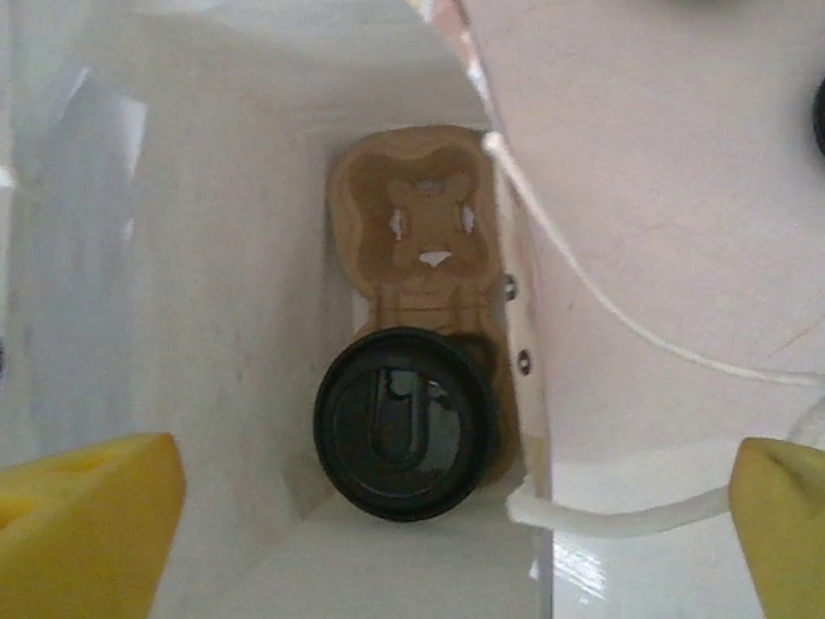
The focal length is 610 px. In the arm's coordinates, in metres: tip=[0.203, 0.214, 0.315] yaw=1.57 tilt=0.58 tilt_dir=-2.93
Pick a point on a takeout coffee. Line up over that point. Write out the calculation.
Takeout coffee: at (407, 422)
Going straight down, the gripper lands at: (519, 346)
Error right in the picture ≈ -0.047 m
Error up in the picture ≈ -0.028 m
Picture right, in the arm's axes = (cos(yaw), sin(yaw)) = (cos(1.57), sin(1.57)) = (0.001, 1.000)
Picture up, in the arm's axes = (-sin(yaw), cos(yaw)) = (-1.000, 0.001)
Move = error right × picture right + error up × picture up = -0.047 × (0.001, 1.000) + (-0.028) × (-1.000, 0.001) = (0.028, -0.047) m
Target = tip + move = (0.203, 0.214) + (0.028, -0.047) = (0.231, 0.167) m
Distance to move = √(0.028² + (-0.047)²) = 0.055 m
Lined up before moving (within 0.02 m)? 0.055 ≥ 0.02, so no
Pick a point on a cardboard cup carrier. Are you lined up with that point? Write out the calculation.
Cardboard cup carrier: at (423, 226)
Going straight down, the gripper lands at: (519, 346)
Error right in the picture ≈ -0.063 m
Error up in the picture ≈ 0.079 m
Picture right, in the arm's axes = (cos(yaw), sin(yaw)) = (cos(1.57), sin(1.57)) = (0.001, 1.000)
Picture up, in the arm's axes = (-sin(yaw), cos(yaw)) = (-1.000, 0.001)
Move = error right × picture right + error up × picture up = -0.063 × (0.001, 1.000) + 0.079 × (-1.000, 0.001) = (-0.079, -0.063) m
Target = tip + move = (0.203, 0.214) + (-0.079, -0.063) = (0.124, 0.151) m
Distance to move = √((-0.079)² + (-0.063)²) = 0.101 m
Lined up (within 0.02 m)? 0.101 ≥ 0.02, so no
